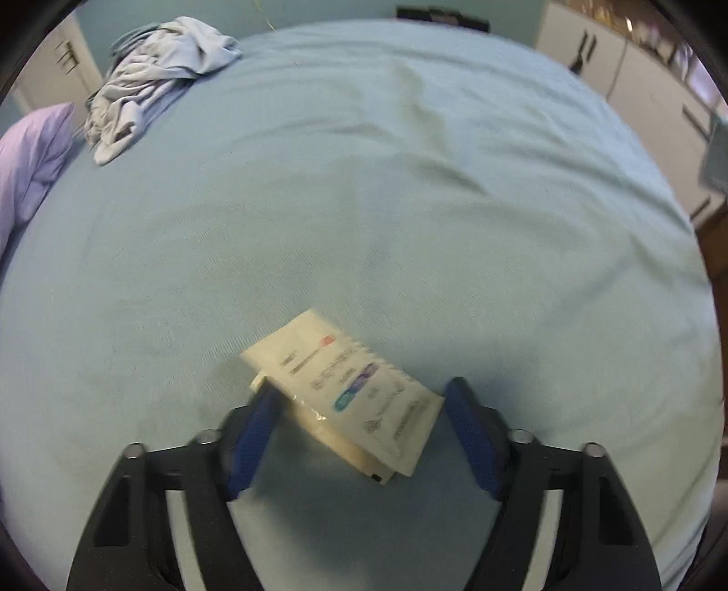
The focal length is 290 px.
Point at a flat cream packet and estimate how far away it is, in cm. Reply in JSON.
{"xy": [345, 382], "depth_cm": 10.9}
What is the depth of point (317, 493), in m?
0.100
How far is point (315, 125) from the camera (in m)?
0.191
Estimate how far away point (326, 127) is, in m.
0.189
